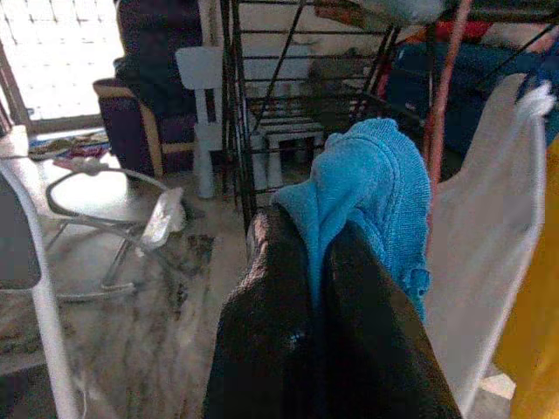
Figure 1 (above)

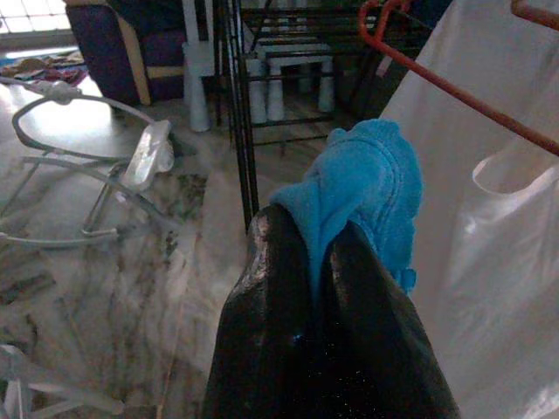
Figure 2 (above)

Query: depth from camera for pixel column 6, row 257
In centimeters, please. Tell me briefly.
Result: About 90.0cm.
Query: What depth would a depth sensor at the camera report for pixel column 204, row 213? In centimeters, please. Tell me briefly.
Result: Approximately 106.1cm.
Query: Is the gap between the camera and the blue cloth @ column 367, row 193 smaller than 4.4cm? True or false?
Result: false
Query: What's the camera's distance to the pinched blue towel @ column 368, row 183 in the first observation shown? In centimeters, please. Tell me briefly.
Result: Roughly 8.8cm.
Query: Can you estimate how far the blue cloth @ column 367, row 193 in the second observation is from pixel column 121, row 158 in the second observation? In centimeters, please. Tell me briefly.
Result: About 128.1cm, straight-line.
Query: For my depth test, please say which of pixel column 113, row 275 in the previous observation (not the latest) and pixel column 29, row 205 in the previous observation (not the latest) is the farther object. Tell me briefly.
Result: I think pixel column 113, row 275 in the previous observation (not the latest).
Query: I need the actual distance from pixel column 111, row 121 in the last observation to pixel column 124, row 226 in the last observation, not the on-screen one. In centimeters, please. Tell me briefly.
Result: That's roughly 62.6cm.
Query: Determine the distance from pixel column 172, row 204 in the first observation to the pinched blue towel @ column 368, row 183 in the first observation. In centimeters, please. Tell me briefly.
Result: Close to 113.3cm.
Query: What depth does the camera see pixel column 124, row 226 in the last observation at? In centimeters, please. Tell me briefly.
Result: Close to 99.7cm.
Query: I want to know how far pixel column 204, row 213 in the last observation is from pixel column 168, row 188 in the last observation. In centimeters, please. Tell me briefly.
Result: About 17.3cm, straight-line.
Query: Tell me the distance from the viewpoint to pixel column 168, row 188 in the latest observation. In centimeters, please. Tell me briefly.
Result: Somewhere near 113.7cm.
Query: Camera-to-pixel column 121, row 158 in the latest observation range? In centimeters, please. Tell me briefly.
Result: It's 121.6cm away.
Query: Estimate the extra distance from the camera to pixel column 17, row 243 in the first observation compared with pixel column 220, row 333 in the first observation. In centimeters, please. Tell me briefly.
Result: Approximately 25.4cm.
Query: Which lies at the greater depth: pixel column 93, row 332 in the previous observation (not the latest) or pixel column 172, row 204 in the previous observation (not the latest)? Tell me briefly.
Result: The more distant is pixel column 172, row 204 in the previous observation (not the latest).
